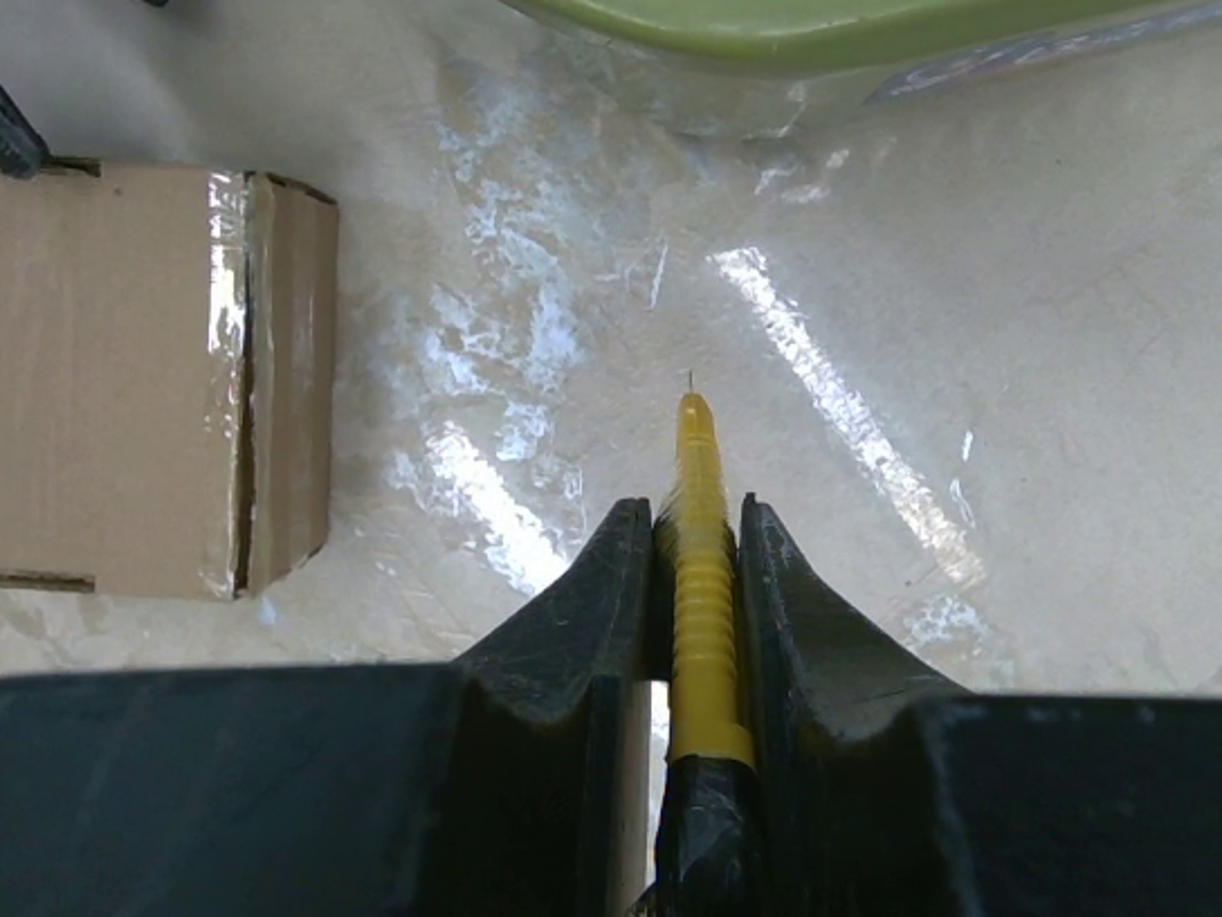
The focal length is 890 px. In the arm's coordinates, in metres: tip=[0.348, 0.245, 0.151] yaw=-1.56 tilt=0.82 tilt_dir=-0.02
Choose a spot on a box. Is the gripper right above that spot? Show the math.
Box: at (151, 304)
Where the gripper would land: (696, 519)
Gap right in the picture ≈ -0.135 m
Gap up in the picture ≈ 0.041 m
Picture right, in the arm's axes = (cos(yaw), sin(yaw)) = (cos(-1.56), sin(-1.56)) = (0.011, -1.000)
Picture up, in the arm's axes = (-sin(yaw), cos(yaw)) = (1.000, 0.011)
Move = gap right × picture right + gap up × picture up = -0.135 × (0.011, -1.000) + 0.041 × (1.000, 0.011) = (0.040, 0.135) m
New position = tip + move = (0.348, 0.245) + (0.040, 0.135) = (0.388, 0.380) m
Distance to move = √(0.040² + 0.135²) = 0.141 m
Lined up (within 0.02 m)? 0.141 ≥ 0.02, so no
